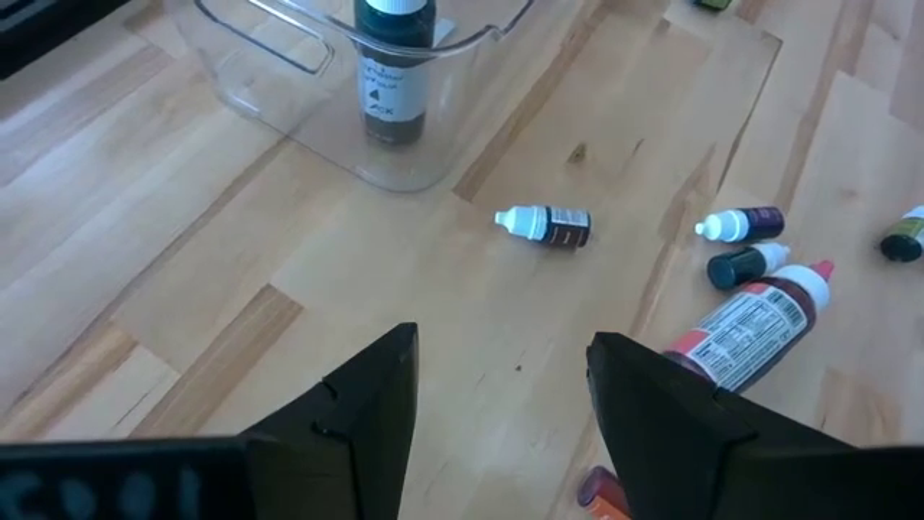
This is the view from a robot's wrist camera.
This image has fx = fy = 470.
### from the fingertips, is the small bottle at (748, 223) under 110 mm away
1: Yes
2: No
2

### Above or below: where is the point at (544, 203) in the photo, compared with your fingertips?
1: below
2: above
2

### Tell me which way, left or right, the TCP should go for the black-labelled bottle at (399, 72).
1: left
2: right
1

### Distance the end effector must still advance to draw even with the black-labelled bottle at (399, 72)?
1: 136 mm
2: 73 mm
1

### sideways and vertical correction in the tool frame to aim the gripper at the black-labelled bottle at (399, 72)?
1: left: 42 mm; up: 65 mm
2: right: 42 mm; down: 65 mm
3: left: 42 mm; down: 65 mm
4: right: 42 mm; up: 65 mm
1

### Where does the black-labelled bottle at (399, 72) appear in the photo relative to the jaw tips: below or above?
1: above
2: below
1

